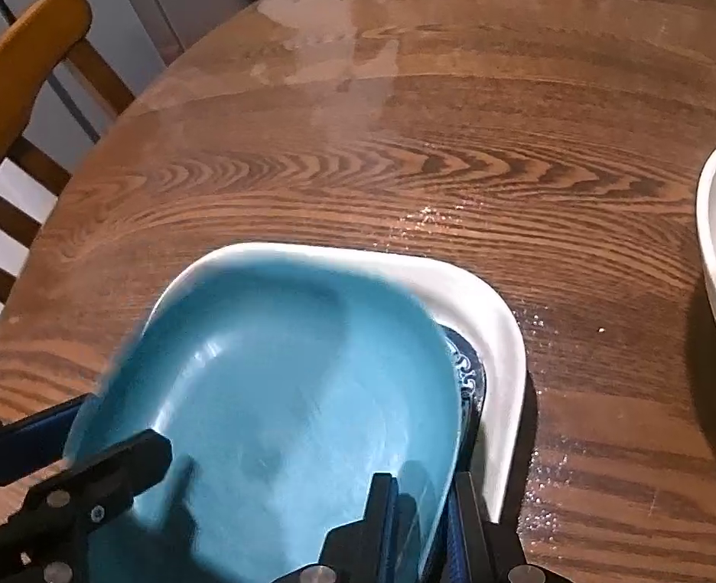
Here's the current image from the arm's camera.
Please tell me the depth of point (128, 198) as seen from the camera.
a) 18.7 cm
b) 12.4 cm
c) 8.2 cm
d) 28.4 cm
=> d
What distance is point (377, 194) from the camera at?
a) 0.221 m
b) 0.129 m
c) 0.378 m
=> a
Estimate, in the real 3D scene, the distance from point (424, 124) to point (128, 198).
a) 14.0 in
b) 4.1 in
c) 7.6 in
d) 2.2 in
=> c
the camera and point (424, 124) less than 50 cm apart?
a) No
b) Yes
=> b
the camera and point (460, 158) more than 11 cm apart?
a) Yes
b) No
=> a
